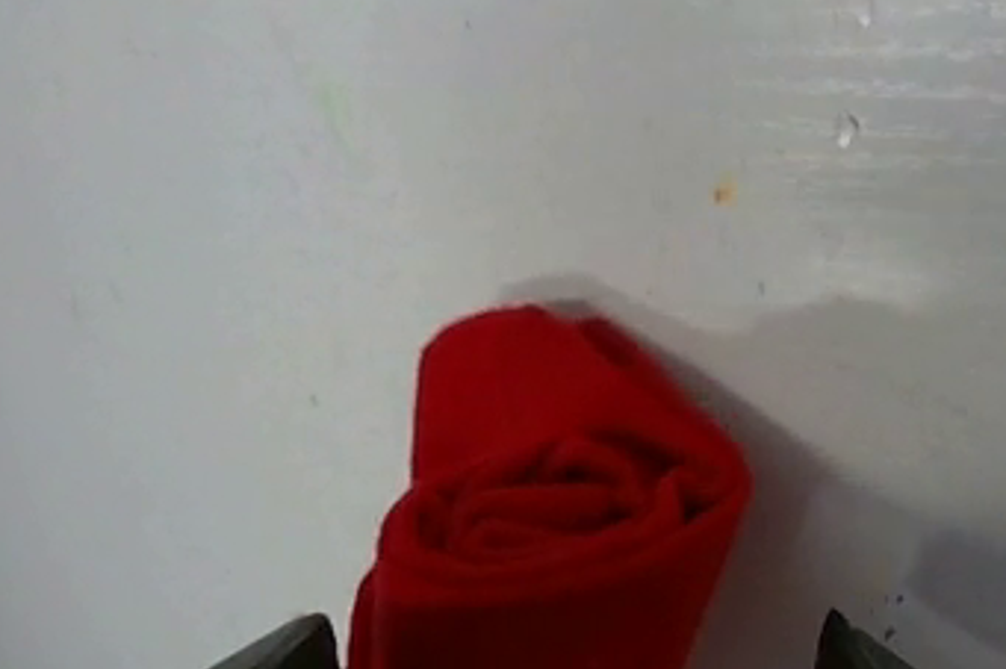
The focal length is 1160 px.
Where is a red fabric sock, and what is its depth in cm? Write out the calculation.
Position in the image: (553, 543)
Endpoints: (377, 562), (684, 667)
Apparent size = √((684 − 377)² + (667 − 562)²) = 324 px
Actual size ≈ 4.5 cm
Distance from the camera = focal length × actual size / apparent size = 1160 × 4.5 / 324 = 16.1 cm
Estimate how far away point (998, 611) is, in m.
0.150
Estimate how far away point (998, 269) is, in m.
0.133
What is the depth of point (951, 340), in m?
0.140
